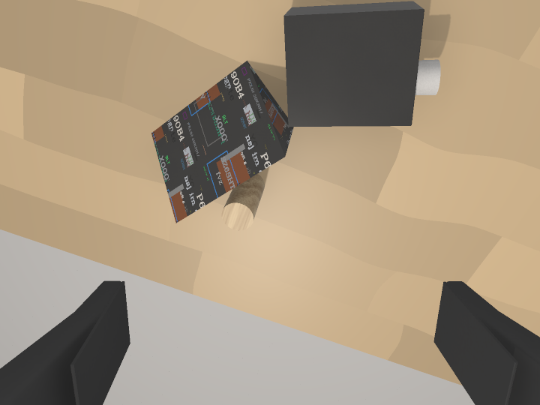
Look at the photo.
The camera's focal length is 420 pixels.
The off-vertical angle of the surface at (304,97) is 90°.
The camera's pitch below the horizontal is 58°.
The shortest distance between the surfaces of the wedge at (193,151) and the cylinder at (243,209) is 1.0 centimeters.
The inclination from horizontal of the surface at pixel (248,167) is 44°.
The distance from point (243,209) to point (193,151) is 5.7 centimeters.
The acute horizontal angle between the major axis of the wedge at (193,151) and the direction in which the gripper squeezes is 38°.
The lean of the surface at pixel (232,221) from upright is 90°.
